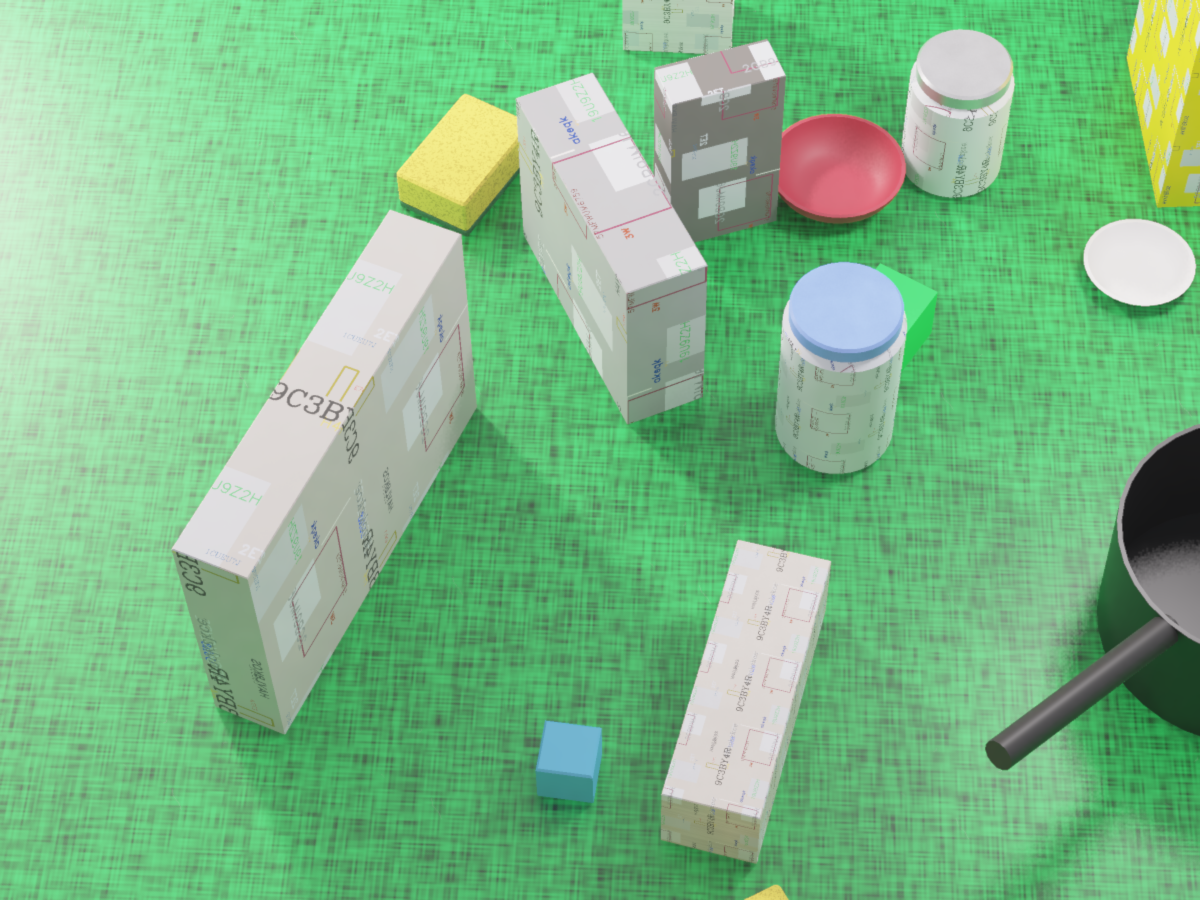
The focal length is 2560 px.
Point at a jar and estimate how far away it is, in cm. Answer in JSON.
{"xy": [840, 367], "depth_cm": 179.1}
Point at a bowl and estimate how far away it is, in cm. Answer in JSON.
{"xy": [839, 168], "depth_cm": 206.7}
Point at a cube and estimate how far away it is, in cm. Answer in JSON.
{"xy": [569, 761], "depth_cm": 172.5}
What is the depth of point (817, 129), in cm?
206.9
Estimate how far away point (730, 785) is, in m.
1.680
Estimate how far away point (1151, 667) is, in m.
1.746
